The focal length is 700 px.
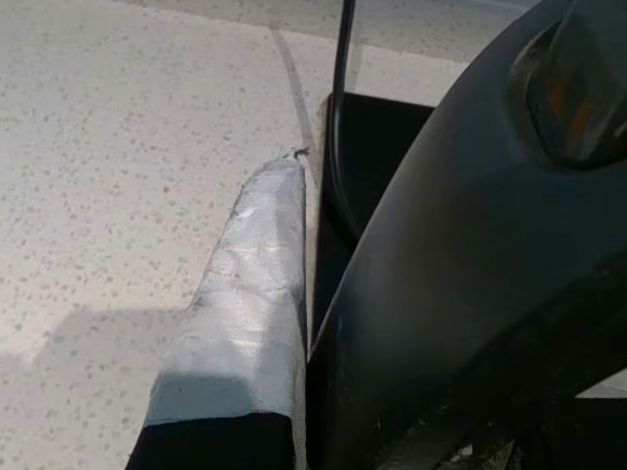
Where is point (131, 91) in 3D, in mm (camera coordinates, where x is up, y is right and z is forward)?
(89, -113, 430)

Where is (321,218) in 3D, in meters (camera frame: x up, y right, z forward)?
(0.009, 0.005, 0.397)

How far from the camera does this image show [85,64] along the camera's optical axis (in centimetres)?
43.5

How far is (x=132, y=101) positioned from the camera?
1.397 ft

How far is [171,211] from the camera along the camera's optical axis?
1.271 feet

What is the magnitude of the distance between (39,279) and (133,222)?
57mm

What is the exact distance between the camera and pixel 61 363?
330mm

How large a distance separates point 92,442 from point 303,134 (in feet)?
0.719

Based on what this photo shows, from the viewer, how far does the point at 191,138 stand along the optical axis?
0.418m

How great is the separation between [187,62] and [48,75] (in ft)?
0.282

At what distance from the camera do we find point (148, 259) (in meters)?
0.369

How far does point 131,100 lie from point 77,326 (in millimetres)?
153

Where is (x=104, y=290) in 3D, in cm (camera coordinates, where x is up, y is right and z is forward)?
(-2.8, -10.6, 35.5)

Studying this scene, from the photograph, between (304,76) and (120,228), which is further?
(304,76)

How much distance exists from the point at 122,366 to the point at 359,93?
0.786 feet

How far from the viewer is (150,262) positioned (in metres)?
0.368

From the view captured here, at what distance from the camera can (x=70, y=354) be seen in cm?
33.4

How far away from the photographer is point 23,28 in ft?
1.448

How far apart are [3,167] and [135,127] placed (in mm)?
77
